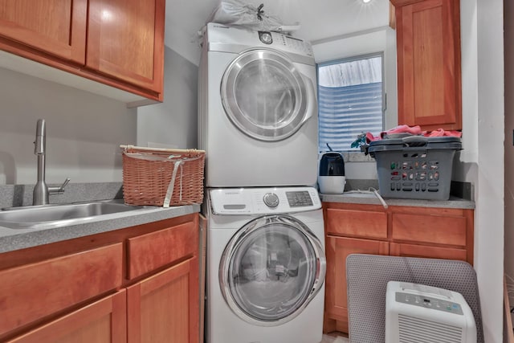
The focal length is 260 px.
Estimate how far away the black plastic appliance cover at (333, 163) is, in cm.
209.2
